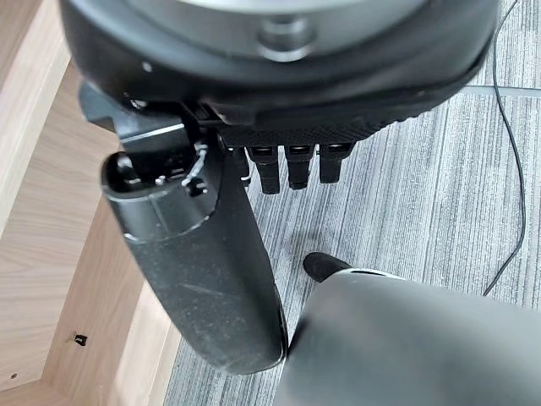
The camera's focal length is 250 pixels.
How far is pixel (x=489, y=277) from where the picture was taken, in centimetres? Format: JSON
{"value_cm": 48.0}

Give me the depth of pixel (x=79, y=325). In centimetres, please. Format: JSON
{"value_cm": 61.6}

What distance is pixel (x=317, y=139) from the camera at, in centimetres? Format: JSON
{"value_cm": 7.6}

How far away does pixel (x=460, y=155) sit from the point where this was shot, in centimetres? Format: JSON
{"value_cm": 53.8}

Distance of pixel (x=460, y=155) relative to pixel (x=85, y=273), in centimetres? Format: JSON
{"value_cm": 90.7}

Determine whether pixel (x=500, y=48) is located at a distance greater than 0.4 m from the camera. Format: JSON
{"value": true}

